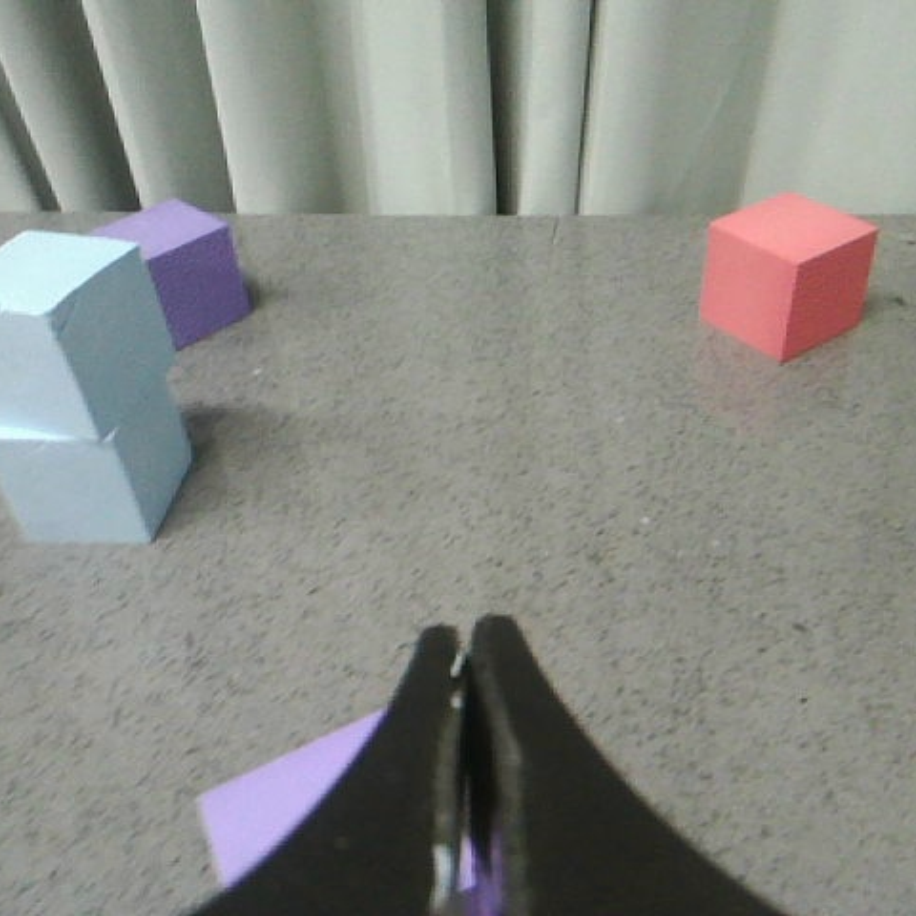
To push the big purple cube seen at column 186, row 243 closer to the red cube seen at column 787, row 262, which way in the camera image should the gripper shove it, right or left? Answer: Right.
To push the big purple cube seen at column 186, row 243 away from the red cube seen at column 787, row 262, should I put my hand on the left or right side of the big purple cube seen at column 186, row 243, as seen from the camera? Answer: Right.
